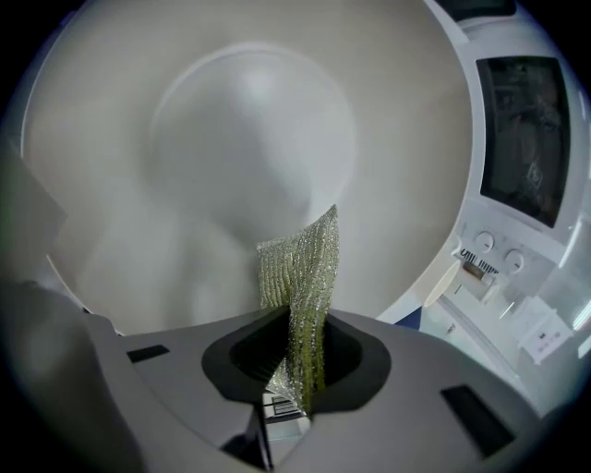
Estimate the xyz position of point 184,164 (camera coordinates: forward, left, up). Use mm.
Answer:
(91, 97, 59)

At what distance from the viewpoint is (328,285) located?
0.300ft

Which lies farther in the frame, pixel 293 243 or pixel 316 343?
pixel 293 243

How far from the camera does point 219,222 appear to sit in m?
0.116

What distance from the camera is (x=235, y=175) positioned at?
0.346 feet

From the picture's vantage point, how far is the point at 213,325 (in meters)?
0.062

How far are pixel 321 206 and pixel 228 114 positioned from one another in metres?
0.116

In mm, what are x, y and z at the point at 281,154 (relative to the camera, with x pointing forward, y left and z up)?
(107, 15, 68)

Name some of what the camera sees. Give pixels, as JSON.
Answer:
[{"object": "green mesh scrubber", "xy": [301, 278]}]

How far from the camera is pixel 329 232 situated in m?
0.100

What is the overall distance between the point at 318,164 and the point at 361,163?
0.155 feet

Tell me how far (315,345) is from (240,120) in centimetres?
17.6

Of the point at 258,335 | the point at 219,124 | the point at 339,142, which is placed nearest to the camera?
the point at 258,335

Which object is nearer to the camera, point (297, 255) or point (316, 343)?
point (316, 343)

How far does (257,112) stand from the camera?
0.294 feet

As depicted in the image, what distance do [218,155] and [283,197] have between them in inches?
2.58

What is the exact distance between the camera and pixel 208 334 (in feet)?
0.175

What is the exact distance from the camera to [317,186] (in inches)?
4.93
